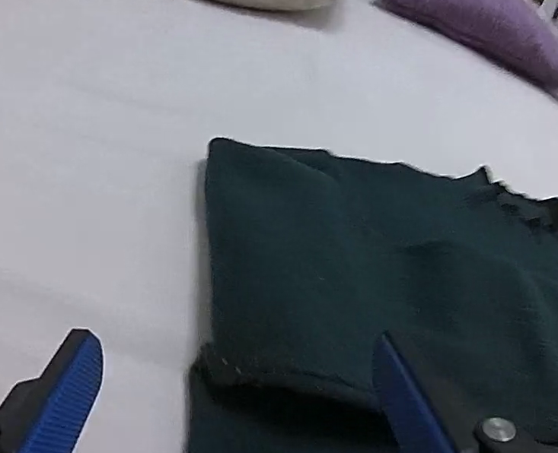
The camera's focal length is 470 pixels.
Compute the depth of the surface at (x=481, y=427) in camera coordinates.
7.6 cm.
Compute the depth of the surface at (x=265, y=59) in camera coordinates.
43.1 cm.
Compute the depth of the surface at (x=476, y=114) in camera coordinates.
52.1 cm.
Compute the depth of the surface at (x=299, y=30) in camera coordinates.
52.2 cm.
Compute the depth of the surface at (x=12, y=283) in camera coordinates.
19.0 cm.
